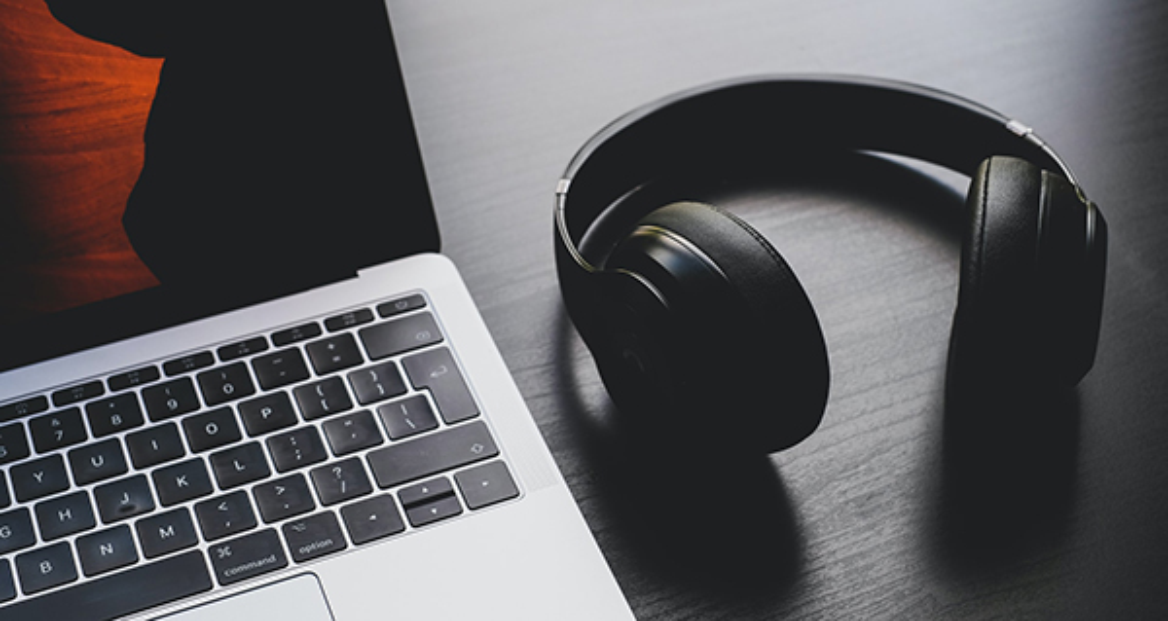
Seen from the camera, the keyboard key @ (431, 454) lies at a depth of 0.592 m.
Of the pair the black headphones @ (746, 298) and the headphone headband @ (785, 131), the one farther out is the headphone headband.
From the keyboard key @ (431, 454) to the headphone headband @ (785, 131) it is 0.222 m.
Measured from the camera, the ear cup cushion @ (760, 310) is 0.547 m away.
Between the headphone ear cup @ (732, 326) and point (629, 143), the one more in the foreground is the headphone ear cup @ (732, 326).
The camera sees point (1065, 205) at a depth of 0.561 m.
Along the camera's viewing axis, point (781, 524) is 0.577 m out.
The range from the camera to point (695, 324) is 0.551 m.
